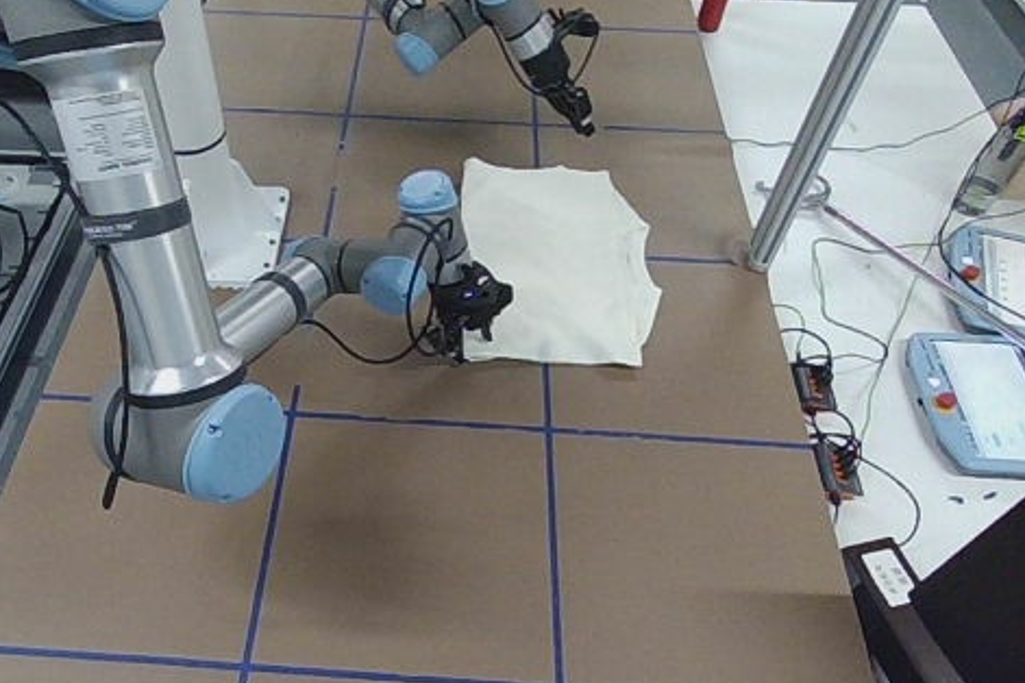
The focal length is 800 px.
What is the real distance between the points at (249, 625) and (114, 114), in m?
0.660
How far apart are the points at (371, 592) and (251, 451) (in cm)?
38.9
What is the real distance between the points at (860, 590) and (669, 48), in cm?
135.7
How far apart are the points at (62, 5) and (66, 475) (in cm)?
75.7
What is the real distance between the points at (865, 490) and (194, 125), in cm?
121.1
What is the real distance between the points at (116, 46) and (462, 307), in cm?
62.7
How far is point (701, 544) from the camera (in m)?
1.129
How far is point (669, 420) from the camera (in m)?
1.255
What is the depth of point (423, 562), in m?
1.113
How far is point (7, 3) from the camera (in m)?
0.583
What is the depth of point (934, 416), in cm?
135.9
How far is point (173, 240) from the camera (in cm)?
68.2
